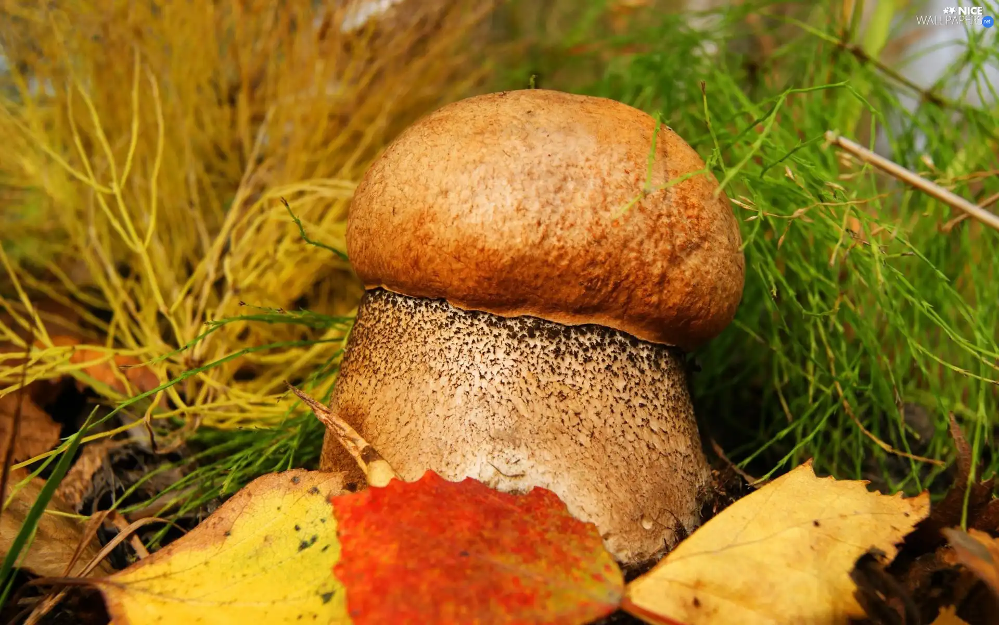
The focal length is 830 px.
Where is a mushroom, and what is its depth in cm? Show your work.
Location: (541, 309)
Endpoints: (486, 97), (622, 561)
Span in the image = √((622 - 486)² + (561 - 97)²) = 484 px
Real span ≈ 8.2 cm
Depth = focal length × real span / span in the image = 830 × 8.2 / 484 = 14.1 cm
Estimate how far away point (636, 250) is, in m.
0.14
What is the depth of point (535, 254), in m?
0.13
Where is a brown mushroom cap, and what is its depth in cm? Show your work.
Location: (550, 218)
Endpoints: (362, 185), (739, 251)
Span in the image = √((739 - 362)² + (251 - 185)²) = 383 px
Real span ≈ 6.4 cm
Depth = focal length × real span / span in the image = 830 × 6.4 / 383 = 13.9 cm
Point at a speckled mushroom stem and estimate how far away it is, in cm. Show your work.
Location: (526, 412)
Endpoints: (347, 352), (706, 472)
Span in the image = √((706 - 347)² + (472 - 352)²) = 379 px
Real span ≈ 6.5 cm
Depth = focal length × real span / span in the image = 830 × 6.5 / 379 = 14.2 cm
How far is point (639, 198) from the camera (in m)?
0.14
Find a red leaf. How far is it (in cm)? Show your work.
Location: (471, 557)
Endpoints: (341, 543), (620, 573)
Span in the image = √((620 - 341)² + (573 - 543)²) = 281 px
Real span ≈ 3.8 cm
Depth = focal length × real span / span in the image = 830 × 3.8 / 281 = 11.2 cm
